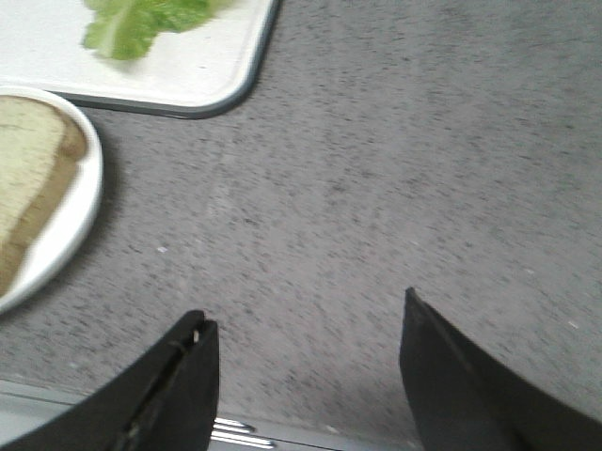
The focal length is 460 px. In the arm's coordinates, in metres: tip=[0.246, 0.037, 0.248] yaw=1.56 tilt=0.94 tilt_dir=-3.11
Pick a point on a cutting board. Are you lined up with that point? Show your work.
Cutting board: at (195, 72)
Going straight down, the gripper lands at: (329, 429)
Offset right in the image ≈ -0.090 m
Offset up in the image ≈ 0.252 m
Image right, in the arm's axes = (cos(yaw), sin(yaw)) = (cos(1.56), sin(1.56)) = (0.011, 1.000)
Image up, in the arm's axes = (-sin(yaw), cos(yaw)) = (-1.000, 0.011)
Move = offset right * image right + offset up * image up = -0.090 * (0.011, 1.000) + 0.252 * (-1.000, 0.011) = (-0.253, -0.087) m
Target = tip + move = (0.246, 0.037) + (-0.253, -0.087) = (-0.007, -0.050) m
Distance to move = sqrt((-0.253)^2 + (-0.087)^2) = 0.268 m
Lined up (within 0.02 m)? 0.268 >= 0.02, so no
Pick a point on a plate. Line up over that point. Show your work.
Plate: at (68, 225)
Going straight down, the gripper lands at: (329, 429)
Offset right in the image ≈ -0.157 m
Offset up in the image ≈ 0.119 m
Image right, in the arm's axes = (cos(yaw), sin(yaw)) = (cos(1.56), sin(1.56)) = (0.011, 1.000)
Image up, in the arm's axes = (-sin(yaw), cos(yaw)) = (-1.000, 0.011)
Move = offset right * image right + offset up * image up = -0.157 * (0.011, 1.000) + 0.119 * (-1.000, 0.011) = (-0.121, -0.156) m
Target = tip + move = (0.246, 0.037) + (-0.121, -0.156) = (0.125, -0.119) m
Distance to move = sqrt((-0.121)^2 + (-0.156)^2) = 0.197 m
Lined up before the move (within 0.02 m)? 0.197 >= 0.02, so no
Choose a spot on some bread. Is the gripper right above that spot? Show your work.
Bread: at (42, 143)
Going straight down, the gripper lands at: (329, 429)
Offset right in the image ≈ -0.178 m
Offset up in the image ≈ 0.171 m
Image right, in the arm's axes = (cos(yaw), sin(yaw)) = (cos(1.56), sin(1.56)) = (0.011, 1.000)
Image up, in the arm's axes = (-sin(yaw), cos(yaw)) = (-1.000, 0.011)
Move = offset right * image right + offset up * image up = -0.178 * (0.011, 1.000) + 0.171 * (-1.000, 0.011) = (-0.173, -0.176) m
Target = tip + move = (0.246, 0.037) + (-0.173, -0.176) = (0.073, -0.139) m
Distance to move = sqrt((-0.173)^2 + (-0.176)^2) = 0.247 m
Lined up (within 0.02 m)? 0.247 >= 0.02, so no
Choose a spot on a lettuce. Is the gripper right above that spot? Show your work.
Lettuce: at (124, 28)
Going straight down, the gripper lands at: (329, 429)
Offset right in the image ≈ -0.143 m
Offset up in the image ≈ 0.283 m
Image right, in the arm's axes = (cos(yaw), sin(yaw)) = (cos(1.56), sin(1.56)) = (0.011, 1.000)
Image up, in the arm's axes = (-sin(yaw), cos(yaw)) = (-1.000, 0.011)
Move = offset right * image right + offset up * image up = -0.143 * (0.011, 1.000) + 0.283 * (-1.000, 0.011) = (-0.285, -0.140) m
Target = tip + move = (0.246, 0.037) + (-0.285, -0.140) = (-0.039, -0.103) m
Distance to move = sqrt((-0.285)^2 + (-0.140)^2) = 0.318 m
Lined up (within 0.02 m)? 0.318 >= 0.02, so no
